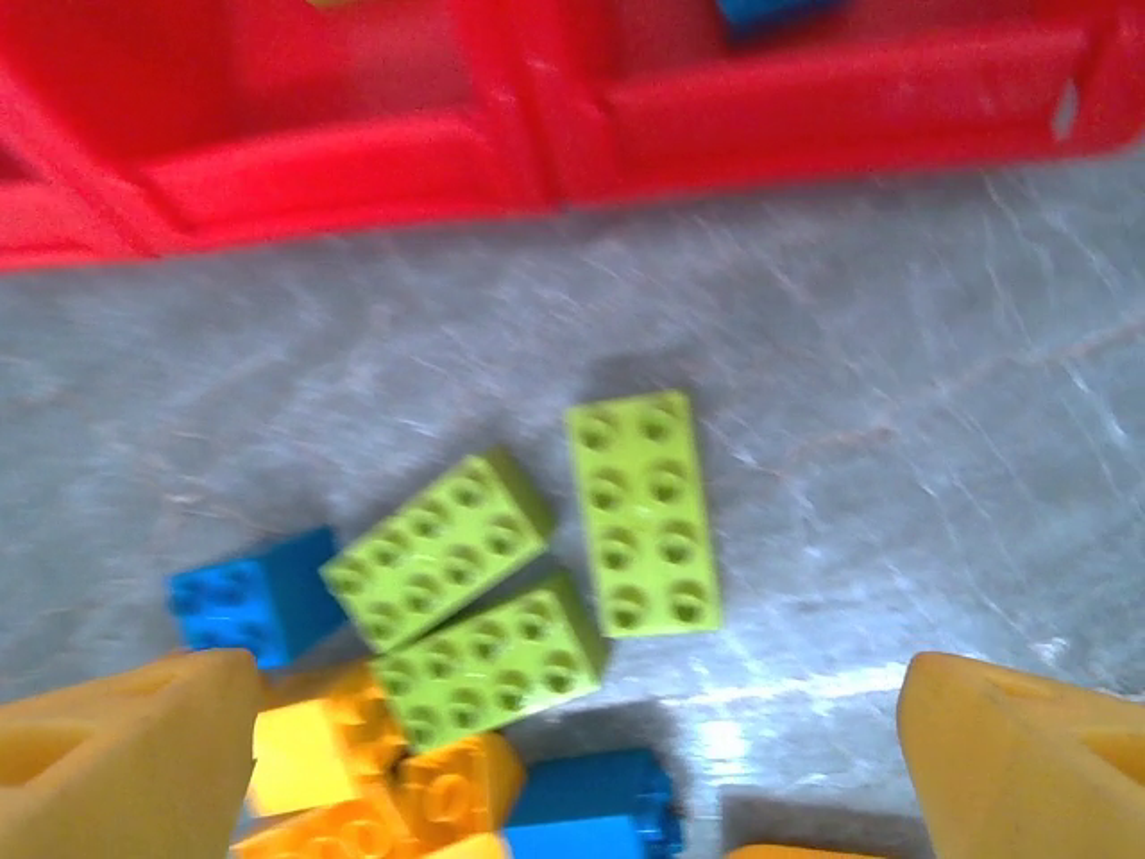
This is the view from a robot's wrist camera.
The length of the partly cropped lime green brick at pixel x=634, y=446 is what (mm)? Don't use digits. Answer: sixty-two millimetres
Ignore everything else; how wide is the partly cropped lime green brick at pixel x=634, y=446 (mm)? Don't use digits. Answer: thirty-two millimetres
